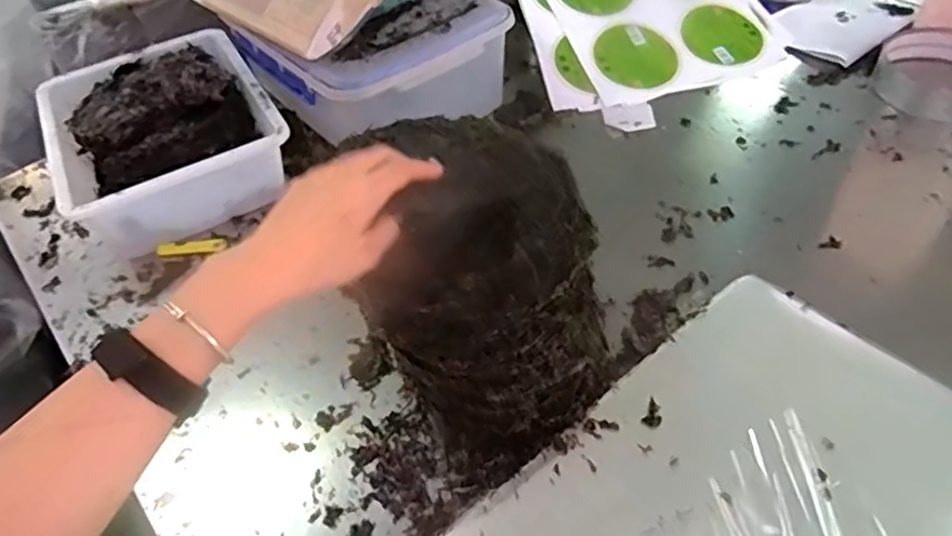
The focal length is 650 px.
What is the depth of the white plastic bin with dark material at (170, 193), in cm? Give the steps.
Edges: (54, 197), (286, 121)
Actual size: about 33.0 cm
Size in the image = sqrt((286 - 54)^2 + (197 - 121)^2) = 244 px
Depth = focal length * actual size / size in the image = 650 * 33.0 / 244 = 87.9 cm
